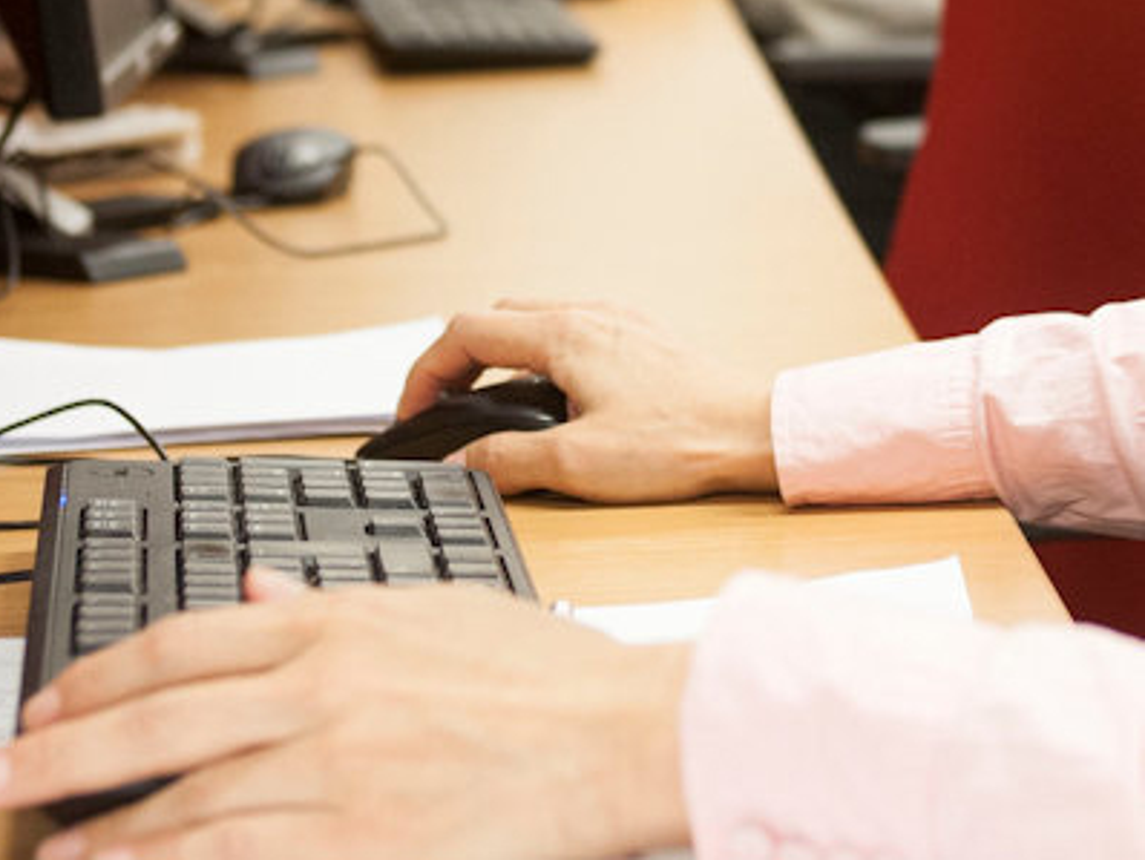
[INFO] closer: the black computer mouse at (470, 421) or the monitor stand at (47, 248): black computer mouse
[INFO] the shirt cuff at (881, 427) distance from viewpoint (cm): 115
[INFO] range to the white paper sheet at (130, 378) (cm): 129
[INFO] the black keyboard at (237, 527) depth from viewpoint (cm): 105
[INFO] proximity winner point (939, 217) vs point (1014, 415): point (1014, 415)
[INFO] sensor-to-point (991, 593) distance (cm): 108
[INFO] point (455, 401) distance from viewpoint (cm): 119
